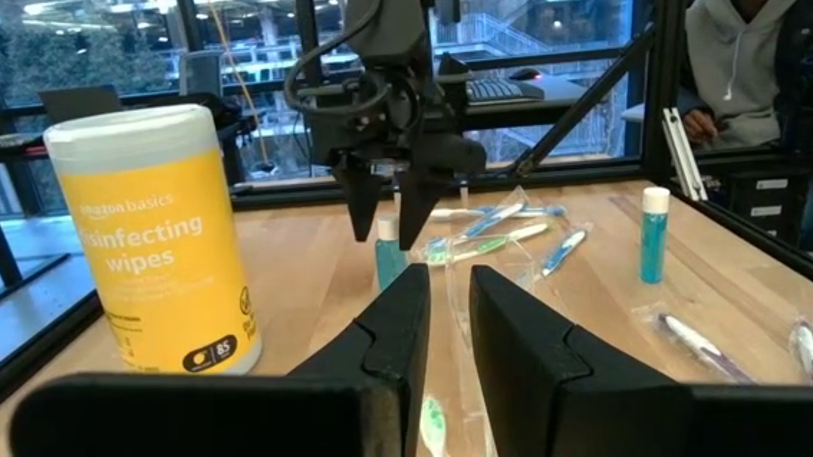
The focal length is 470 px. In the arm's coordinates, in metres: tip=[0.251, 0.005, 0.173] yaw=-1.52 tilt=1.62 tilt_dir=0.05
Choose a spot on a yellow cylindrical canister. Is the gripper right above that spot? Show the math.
Yellow cylindrical canister: at (154, 242)
Going straight down, the gripper lands: below the picture
Error right in the picture ~ -0.182 m
Error up in the picture ~ 0.189 m
Picture right, in the arm's axes = (cos(yaw), sin(yaw)) = (cos(-1.52), sin(-1.52)) = (0.051, -0.999)
Picture up, in the arm's axes = (-sin(yaw), cos(yaw)) = (0.999, 0.051)
Move = error right * picture right + error up * picture up = -0.182 * (0.051, -0.999) + 0.189 * (0.999, 0.051) = (0.180, 0.191) m
New position = tip + move = (0.251, 0.005) + (0.180, 0.191) = (0.431, 0.196) m
Distance to move = sqrt(0.180**2 + 0.191**2) = 0.262 m
Lined up (within 0.02 m)? 0.262 >= 0.02, so no
